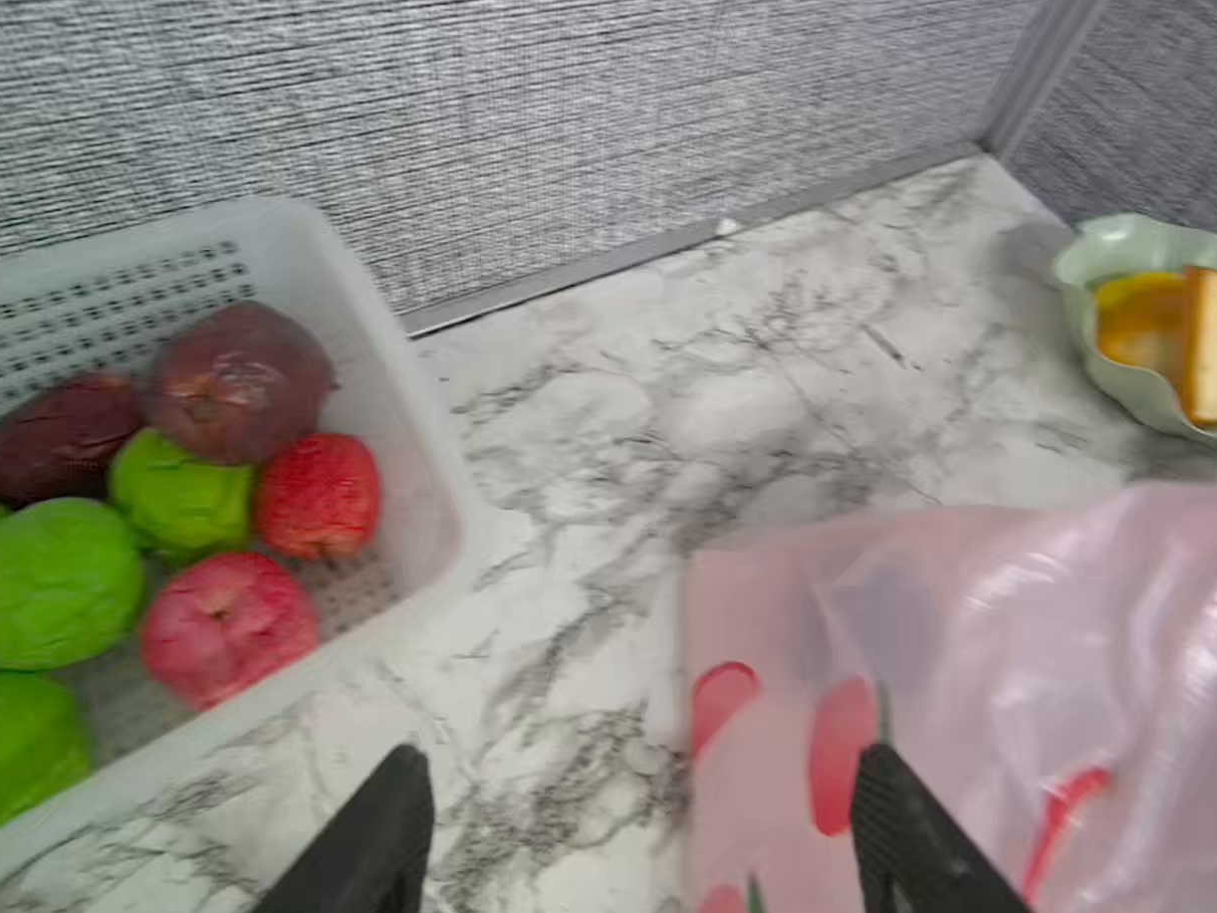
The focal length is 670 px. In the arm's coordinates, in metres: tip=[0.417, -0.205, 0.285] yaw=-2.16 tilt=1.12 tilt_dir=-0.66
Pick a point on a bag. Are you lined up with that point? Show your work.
Bag: pixel (1209, 702)
Spot straight below the gripper: (543, 885)
Offset right in the picture: about 0.205 m
Offset up in the picture: about 0.040 m
Picture right, in the arm's axes = (cos(yaw), sin(yaw)) = (cos(-2.16), sin(-2.16)) = (-0.556, -0.831)
Picture up, in the arm's axes = (-sin(yaw), cos(yaw)) = (0.831, -0.556)
Move = offset right * picture right + offset up * picture up = 0.205 * (-0.556, -0.831) + 0.040 * (0.831, -0.556) = (-0.081, -0.193) m
Goal = tip + move = (0.417, -0.205) + (-0.081, -0.193) = (0.336, -0.398) m
Length of the move = sqrt((-0.081)^2 + (-0.193)^2) = 0.209 m
Lined up (within 0.02 m)? 0.209 >= 0.02, so no
